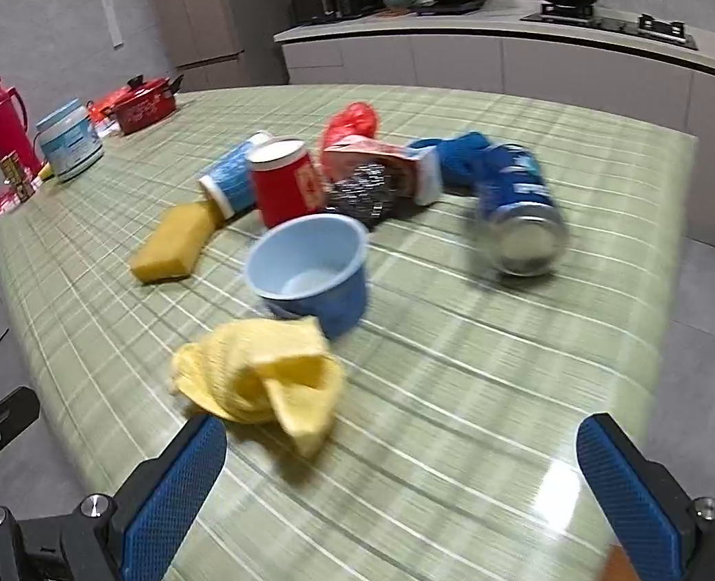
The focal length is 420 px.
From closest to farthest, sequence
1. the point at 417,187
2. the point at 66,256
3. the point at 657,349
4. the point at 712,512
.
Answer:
the point at 712,512
the point at 657,349
the point at 417,187
the point at 66,256

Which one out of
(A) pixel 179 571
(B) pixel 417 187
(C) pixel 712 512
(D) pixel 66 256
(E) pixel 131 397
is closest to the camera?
(C) pixel 712 512

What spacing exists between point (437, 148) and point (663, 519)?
1.161 feet

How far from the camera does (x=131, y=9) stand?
6.508 feet

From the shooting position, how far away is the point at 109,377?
0.285m

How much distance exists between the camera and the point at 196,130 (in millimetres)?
699

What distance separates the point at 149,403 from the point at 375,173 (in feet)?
0.810

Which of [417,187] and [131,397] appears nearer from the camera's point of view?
[131,397]

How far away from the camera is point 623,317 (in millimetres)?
229

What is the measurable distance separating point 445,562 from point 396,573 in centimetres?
2.3

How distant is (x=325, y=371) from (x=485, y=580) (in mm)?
127

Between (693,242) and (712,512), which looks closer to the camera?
(712,512)

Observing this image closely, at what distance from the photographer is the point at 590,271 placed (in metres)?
0.263

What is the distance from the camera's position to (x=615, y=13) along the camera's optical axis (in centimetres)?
130.2

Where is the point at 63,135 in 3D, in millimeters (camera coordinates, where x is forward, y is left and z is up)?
(680, 624, 319)

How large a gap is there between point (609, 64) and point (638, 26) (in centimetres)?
29.9

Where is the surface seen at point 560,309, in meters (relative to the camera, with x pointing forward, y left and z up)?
(0.247, -0.129, -0.012)

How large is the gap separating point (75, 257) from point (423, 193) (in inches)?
17.16

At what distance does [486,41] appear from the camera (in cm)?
139.2

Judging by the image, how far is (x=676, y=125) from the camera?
1.113m

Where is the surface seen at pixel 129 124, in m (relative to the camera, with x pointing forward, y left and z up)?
(0.845, 0.551, 0.390)

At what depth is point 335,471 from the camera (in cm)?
20.3
